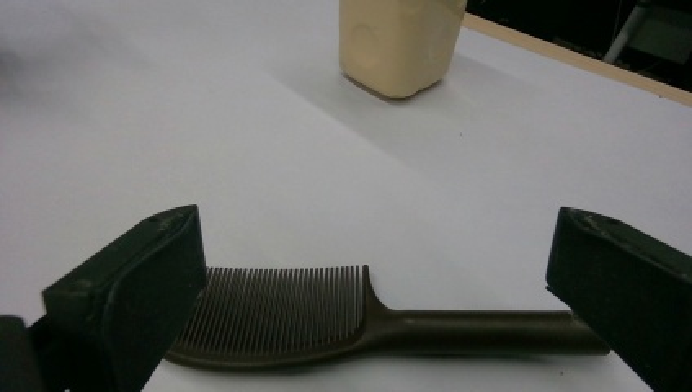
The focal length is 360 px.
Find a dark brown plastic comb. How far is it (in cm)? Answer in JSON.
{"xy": [278, 319], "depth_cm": 16.5}
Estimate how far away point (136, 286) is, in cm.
6.0
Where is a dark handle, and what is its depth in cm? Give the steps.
Pixel: (412, 332)
Edge pixels: (490, 312), (490, 353)
Apparent span = 353 - 312 = 41 px
Actual span ≈ 1.7 cm
Depth = focal length × actual span / apparent span = 360 × 1.7 / 41 = 14.9 cm
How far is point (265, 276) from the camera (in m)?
0.182
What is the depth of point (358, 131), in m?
0.274
